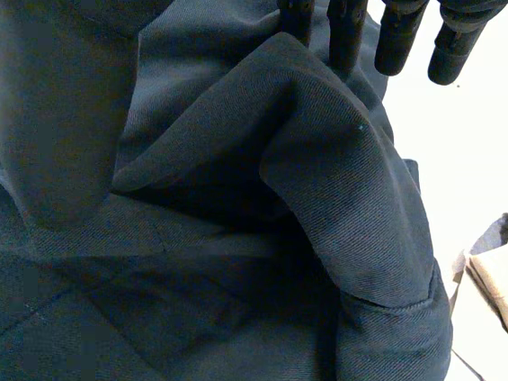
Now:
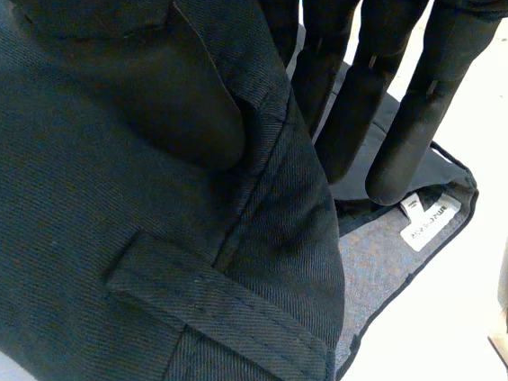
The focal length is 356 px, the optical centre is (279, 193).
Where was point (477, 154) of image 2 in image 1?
[472, 167]
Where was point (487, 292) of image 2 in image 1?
[443, 260]
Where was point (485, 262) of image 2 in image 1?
[449, 242]
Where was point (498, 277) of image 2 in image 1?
[457, 254]
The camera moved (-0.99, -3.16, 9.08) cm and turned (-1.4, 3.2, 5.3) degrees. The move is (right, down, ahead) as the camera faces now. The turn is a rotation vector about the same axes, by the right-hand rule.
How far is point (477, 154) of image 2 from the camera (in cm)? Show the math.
Match in image 1: (472, 167)
Lens distortion: small
Without the rotation = (472, 167) rotated by (1.4, -3.2, -5.3) degrees = (444, 143)
Parallax in x = 444 - 477 = -33 px
Pixels from centre = 444 - 279 = 165 px
Depth = (focal length * move right - pixels from centre * move ahead) / parallax = (356 * (-0.99) - 165 * 9.08) / (-33) = (-352.44 - 1498.2) / (-33) = -1850.64 / (-33) = 56.1 cm
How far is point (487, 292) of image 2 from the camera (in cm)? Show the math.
Match in image 1: (443, 260)
Lens distortion: small
Without the rotation = (443, 260) rotated by (1.4, -3.2, -5.3) degrees = (424, 235)
Parallax in x = 424 - 487 = -63 px
Pixels from centre = 424 - 279 = 145 px
Depth = (focal length * move right - pixels from centre * move ahead) / parallax = (356 * (-0.99) - 145 * 9.08) / (-63) = (-352.44 - 1316.6) / (-63) = -1669.04 / (-63) = 26.5 cm
